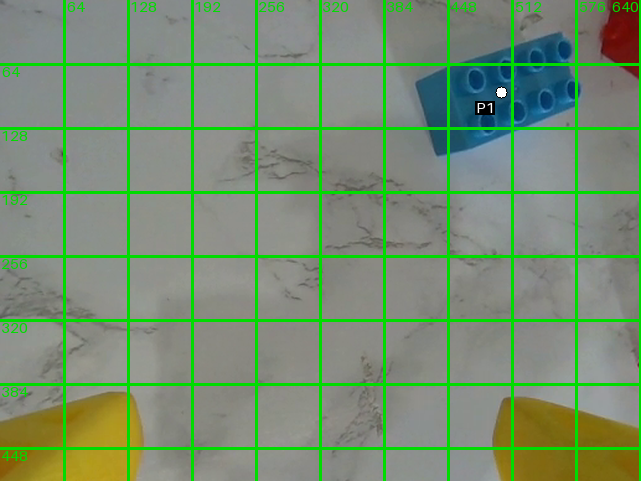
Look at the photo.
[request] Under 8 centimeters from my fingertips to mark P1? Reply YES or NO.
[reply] NO.
